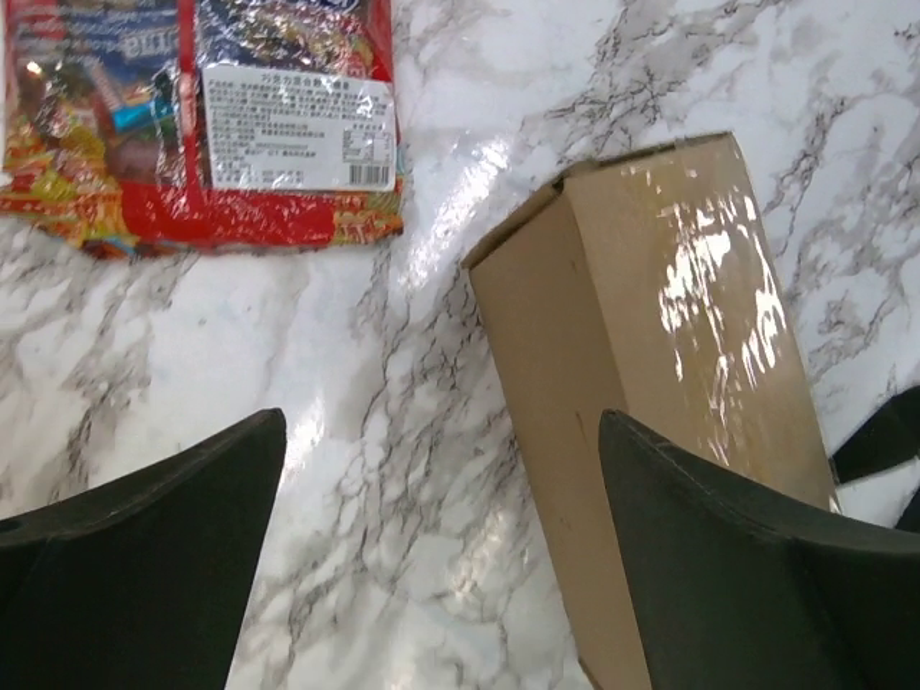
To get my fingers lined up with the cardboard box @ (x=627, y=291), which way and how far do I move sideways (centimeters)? 5.5 centimeters right
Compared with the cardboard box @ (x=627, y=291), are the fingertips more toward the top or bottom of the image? bottom
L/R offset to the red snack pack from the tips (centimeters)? 14.2 centimeters left
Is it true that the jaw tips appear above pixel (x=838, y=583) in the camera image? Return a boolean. true
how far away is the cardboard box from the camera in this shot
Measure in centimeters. 16.7 centimeters
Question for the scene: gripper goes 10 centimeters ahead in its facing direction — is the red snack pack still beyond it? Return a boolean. true
